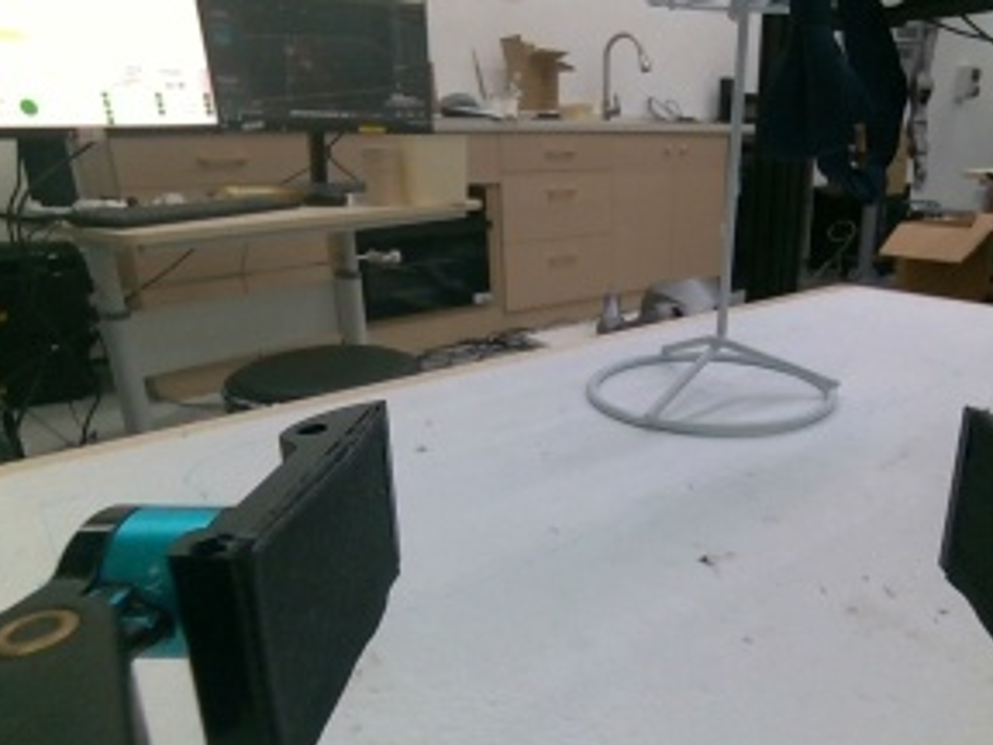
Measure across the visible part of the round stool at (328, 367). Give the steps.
Actual span ≈ 30.2 cm
Edge pixels: (221, 391), (403, 352)
Span in the image = √((403 - 221)² + (391 - 352)²) = 186 px
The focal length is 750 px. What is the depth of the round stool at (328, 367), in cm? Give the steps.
Depth = focal length · actual span / span in the image = 750 · 30.2 / 186 = 121.8 cm
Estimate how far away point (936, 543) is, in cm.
26.5
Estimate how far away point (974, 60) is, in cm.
410.7
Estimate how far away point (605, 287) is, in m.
3.376
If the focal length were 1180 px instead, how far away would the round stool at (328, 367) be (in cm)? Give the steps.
Depth = focal length · actual span / span in the image = 1180 · 30.2 / 186 = 191.6 cm
